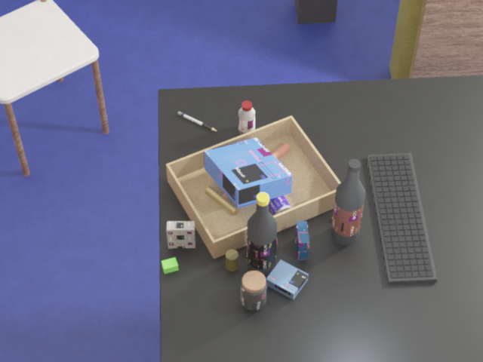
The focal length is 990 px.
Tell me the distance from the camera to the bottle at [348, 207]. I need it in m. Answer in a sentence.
From where the picture was taken, the bottle at [348, 207] is about 2.54 m away.
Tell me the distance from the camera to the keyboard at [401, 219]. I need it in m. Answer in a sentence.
From where the picture was taken, the keyboard at [401, 219] is about 2.70 m away.
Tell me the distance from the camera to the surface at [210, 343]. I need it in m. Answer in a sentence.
From where the picture was taken, the surface at [210, 343] is about 2.48 m away.
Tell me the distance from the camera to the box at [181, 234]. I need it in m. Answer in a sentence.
From where the picture was taken, the box at [181, 234] is about 2.61 m away.
